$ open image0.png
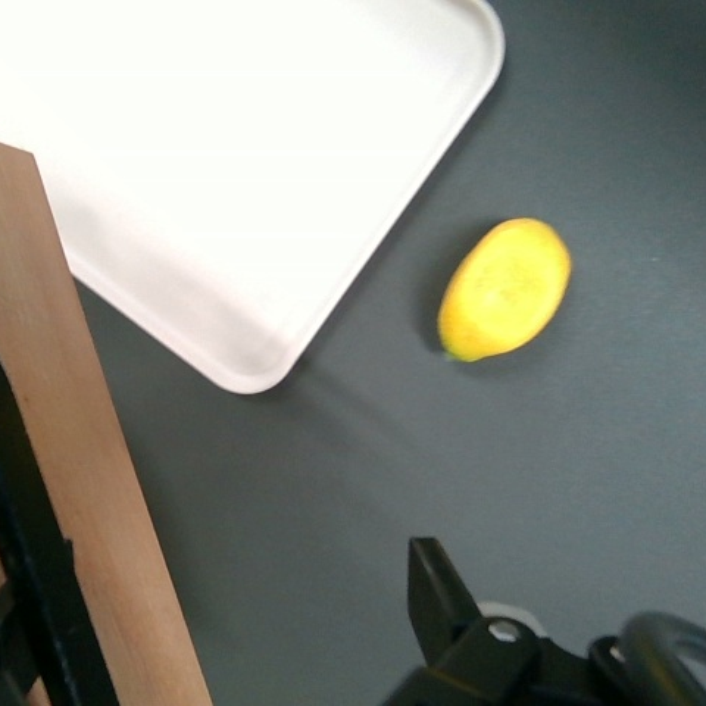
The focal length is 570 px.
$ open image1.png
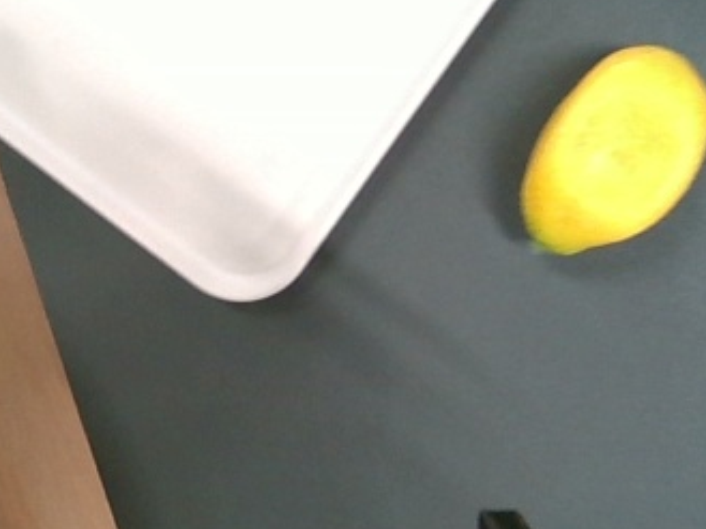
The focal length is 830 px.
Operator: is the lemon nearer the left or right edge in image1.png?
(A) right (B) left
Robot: A
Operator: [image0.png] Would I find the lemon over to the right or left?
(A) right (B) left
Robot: A
